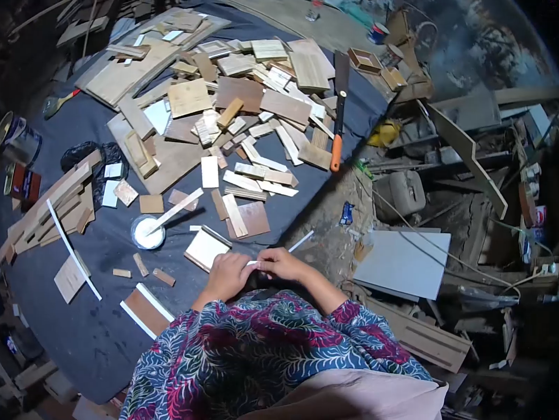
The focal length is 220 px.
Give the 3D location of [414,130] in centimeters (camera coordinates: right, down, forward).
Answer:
(126.0, -72.0, 159.4)

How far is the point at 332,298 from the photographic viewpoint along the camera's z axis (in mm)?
392

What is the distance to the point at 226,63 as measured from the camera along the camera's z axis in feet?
1.852

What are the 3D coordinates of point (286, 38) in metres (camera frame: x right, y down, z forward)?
(0.049, -0.714, 0.684)

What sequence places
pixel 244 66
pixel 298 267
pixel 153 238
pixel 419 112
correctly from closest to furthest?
pixel 298 267 → pixel 153 238 → pixel 244 66 → pixel 419 112

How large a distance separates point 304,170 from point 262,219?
20.6cm

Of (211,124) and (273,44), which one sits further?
(273,44)

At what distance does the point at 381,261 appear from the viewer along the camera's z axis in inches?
49.18

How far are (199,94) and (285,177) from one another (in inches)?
14.20

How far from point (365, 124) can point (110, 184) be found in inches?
36.19

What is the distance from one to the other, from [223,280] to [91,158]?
585 millimetres

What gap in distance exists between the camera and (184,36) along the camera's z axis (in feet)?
2.010

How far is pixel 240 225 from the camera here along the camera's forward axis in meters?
0.561

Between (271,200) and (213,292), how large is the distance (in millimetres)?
312

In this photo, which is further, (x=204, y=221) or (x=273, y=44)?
(x=273, y=44)

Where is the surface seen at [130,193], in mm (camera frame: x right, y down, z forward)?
(-426, -50, 507)

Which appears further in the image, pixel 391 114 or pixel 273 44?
pixel 391 114

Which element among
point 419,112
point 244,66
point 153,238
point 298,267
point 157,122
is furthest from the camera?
point 419,112

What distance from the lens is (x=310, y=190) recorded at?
0.652m

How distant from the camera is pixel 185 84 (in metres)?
0.525

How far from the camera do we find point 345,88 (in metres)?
0.724

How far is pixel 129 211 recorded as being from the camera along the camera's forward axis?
51.4cm

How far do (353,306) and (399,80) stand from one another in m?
1.200
